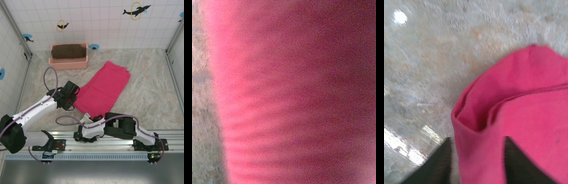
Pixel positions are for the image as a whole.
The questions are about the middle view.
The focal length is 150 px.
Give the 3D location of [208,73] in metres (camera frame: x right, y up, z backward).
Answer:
(-0.030, 0.007, -0.061)

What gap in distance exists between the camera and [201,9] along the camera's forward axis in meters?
0.06

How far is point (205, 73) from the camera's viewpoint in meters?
0.06

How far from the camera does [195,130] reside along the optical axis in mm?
56

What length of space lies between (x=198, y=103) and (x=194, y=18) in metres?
0.03

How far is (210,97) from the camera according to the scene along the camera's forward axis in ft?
0.20

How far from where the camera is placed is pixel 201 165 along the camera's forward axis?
5.9cm

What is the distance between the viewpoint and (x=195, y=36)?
0.183ft

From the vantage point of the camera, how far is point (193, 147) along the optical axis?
56 mm

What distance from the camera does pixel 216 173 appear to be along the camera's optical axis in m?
0.06

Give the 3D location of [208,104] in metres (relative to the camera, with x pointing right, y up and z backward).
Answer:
(-0.030, -0.005, -0.061)

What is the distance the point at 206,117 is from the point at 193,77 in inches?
0.64
